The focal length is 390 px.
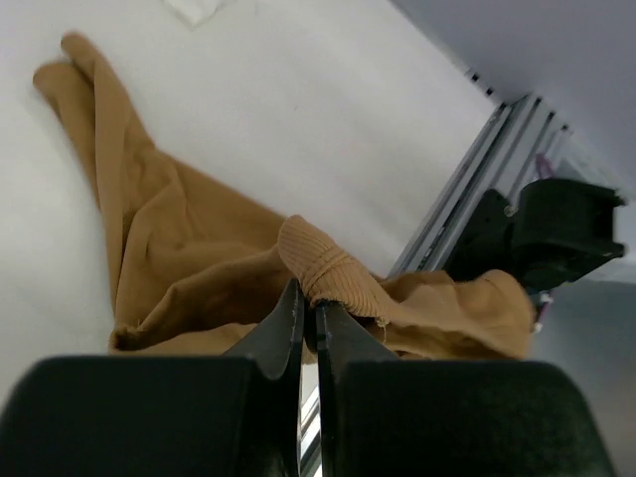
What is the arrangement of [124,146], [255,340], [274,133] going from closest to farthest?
[255,340], [124,146], [274,133]

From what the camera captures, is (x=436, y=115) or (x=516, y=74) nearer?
(x=436, y=115)

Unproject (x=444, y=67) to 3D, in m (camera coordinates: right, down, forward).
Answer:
(0.170, -0.238, 0.523)

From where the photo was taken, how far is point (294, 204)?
0.38m

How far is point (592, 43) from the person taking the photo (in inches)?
19.74

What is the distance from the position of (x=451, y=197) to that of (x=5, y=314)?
43.7 centimetres

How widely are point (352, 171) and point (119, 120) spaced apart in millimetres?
225

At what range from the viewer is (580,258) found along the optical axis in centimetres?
30.9

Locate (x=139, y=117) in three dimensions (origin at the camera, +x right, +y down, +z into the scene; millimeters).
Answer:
(-159, -110, 340)

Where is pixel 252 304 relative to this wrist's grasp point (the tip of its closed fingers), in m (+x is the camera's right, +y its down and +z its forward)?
(-0.050, 0.030, 0.154)

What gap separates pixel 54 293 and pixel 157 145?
0.15 metres

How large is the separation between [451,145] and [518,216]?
171mm

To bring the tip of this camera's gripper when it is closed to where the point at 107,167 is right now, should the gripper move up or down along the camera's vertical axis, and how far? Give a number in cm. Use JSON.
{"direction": "up", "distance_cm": 7.8}

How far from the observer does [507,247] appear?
36.4cm

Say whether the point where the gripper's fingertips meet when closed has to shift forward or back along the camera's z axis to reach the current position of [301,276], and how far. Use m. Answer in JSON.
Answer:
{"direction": "back", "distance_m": 0.029}

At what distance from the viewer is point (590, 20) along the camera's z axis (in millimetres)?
485

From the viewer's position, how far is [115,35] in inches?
14.08

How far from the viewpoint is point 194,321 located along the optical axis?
0.29 metres

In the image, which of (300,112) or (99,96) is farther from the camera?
(300,112)

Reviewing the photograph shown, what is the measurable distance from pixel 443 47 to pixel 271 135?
34.6 cm

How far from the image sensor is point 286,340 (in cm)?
8.7

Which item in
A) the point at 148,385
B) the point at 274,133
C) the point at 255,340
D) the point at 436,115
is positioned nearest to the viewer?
the point at 148,385

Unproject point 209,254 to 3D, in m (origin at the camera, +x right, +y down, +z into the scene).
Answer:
(-0.090, 0.010, 0.315)

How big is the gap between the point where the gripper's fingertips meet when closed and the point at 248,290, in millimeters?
157

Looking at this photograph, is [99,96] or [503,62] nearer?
[99,96]

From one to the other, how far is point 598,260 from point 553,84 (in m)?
0.38

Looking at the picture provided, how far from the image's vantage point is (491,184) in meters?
0.49
